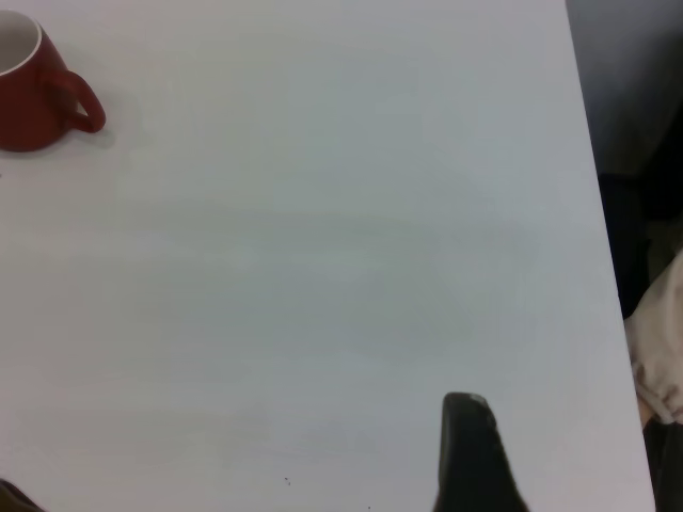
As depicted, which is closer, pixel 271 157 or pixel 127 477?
pixel 127 477

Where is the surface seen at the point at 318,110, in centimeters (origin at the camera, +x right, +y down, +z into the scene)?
(-1.5, -13.6, 58.3)

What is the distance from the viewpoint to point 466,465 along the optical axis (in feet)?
0.310

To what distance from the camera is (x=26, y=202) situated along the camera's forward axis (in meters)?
0.523

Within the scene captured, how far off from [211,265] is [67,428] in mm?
152

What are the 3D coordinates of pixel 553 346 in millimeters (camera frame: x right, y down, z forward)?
(161, 63, 483)

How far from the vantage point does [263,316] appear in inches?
19.07

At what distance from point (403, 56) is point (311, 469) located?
392mm

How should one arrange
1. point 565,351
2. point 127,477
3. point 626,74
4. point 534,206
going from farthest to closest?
point 626,74, point 534,206, point 565,351, point 127,477

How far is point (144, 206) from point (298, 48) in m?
0.218

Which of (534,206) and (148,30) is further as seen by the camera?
(148,30)

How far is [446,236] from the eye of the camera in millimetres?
525

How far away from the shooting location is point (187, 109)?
57.6 cm

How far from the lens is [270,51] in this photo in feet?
2.017

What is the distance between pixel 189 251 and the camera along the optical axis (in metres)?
0.508

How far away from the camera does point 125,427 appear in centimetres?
44.2

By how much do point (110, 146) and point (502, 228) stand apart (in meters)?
0.335

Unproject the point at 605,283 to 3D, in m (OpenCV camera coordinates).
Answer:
(0.211, 0.017, 0.511)

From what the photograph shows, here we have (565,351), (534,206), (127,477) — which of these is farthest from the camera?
(534,206)

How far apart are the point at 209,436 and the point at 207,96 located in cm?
30.5

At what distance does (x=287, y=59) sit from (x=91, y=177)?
21.0cm

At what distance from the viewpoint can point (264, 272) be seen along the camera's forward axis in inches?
19.75

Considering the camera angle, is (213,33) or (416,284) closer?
(416,284)
